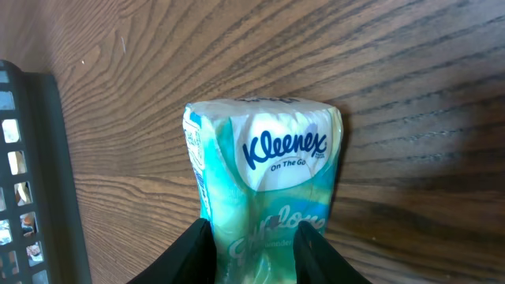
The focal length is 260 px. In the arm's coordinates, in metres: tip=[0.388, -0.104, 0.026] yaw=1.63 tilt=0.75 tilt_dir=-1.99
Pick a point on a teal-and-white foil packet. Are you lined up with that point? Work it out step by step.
Teal-and-white foil packet: pixel (263, 140)
Spot straight below the gripper: (250, 233)
Gap right in the image: about 0.012 m
Gap up in the image: about 0.036 m
Image right, in the arm's axes = (cos(yaw), sin(yaw)) = (cos(1.63), sin(1.63)) = (-0.059, 0.998)
Image up, in the arm's axes = (-sin(yaw), cos(yaw)) = (-0.998, -0.059)
Move = gap right * image right + gap up * image up = 0.012 * (-0.059, 0.998) + 0.036 * (-0.998, -0.059) = (-0.037, 0.010) m
Target = tip + move = (0.388, -0.104) + (-0.037, 0.010) = (0.351, -0.094) m
Length of the move = sqrt((-0.037)^2 + 0.010^2) = 0.038 m
Lined up (within 0.02 m)? 0.038 >= 0.02, so no
